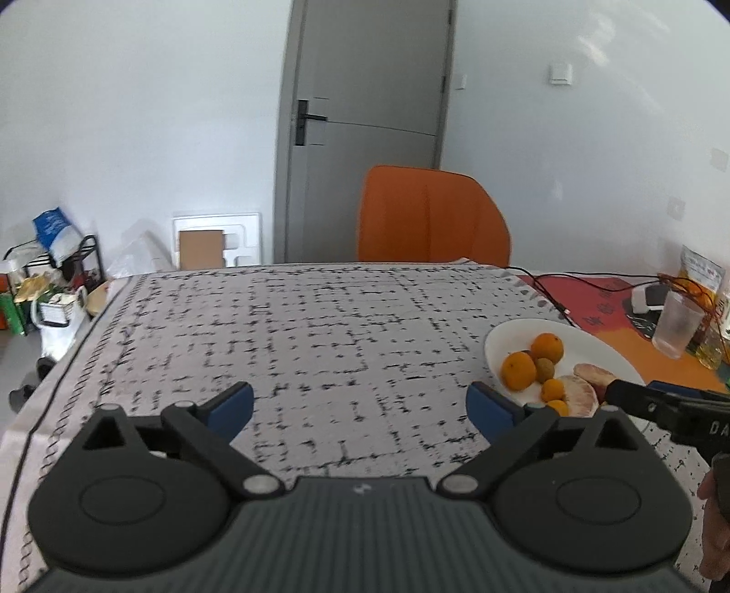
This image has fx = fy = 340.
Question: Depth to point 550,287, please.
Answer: 620 mm

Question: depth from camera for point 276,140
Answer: 1475 mm

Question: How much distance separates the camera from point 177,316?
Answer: 380 mm

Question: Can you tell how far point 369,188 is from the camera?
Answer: 771 mm

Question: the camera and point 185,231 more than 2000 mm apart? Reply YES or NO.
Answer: NO

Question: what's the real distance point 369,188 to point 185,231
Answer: 1169 mm

